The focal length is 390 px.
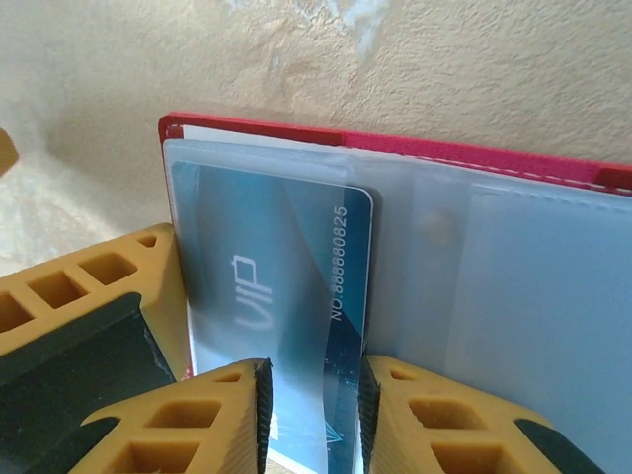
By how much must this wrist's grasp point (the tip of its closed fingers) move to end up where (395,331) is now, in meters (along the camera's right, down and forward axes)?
(0.017, -0.013, -0.009)

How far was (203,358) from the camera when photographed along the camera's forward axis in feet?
0.380

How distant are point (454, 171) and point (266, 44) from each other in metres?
0.050

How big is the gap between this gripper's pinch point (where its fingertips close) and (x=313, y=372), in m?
0.004

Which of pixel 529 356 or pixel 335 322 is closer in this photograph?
pixel 529 356

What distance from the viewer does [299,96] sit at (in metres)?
0.085

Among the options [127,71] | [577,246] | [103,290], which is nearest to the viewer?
[577,246]

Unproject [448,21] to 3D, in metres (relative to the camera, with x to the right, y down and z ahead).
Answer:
(0.023, -0.036, 0.065)

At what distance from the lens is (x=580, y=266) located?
6.2 centimetres

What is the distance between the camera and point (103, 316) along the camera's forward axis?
0.076 metres

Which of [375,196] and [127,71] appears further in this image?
[127,71]

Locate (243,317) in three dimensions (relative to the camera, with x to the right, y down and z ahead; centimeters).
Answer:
(-1.8, 2.2, 10.2)

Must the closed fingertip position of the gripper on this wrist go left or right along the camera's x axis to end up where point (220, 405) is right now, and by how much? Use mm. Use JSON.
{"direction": "left", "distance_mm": 17}

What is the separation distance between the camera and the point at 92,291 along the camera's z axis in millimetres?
81

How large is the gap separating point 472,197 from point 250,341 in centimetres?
6.7

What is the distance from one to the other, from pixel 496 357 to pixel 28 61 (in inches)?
7.01

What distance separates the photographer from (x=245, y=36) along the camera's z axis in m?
0.088

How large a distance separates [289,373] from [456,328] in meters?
0.046

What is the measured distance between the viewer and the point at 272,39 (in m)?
0.084

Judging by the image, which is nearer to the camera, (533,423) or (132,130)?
(533,423)

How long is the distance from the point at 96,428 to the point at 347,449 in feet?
0.212

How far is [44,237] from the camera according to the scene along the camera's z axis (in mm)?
184

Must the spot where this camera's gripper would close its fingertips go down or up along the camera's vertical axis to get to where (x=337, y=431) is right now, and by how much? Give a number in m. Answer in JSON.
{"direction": "down", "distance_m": 0.017}

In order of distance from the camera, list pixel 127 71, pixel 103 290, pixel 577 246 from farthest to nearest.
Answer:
pixel 127 71 > pixel 103 290 > pixel 577 246

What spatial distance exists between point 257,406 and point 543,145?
71 mm

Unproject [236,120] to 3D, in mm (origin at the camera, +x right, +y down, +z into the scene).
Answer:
(-19, -28, 96)

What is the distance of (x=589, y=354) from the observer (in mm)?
65
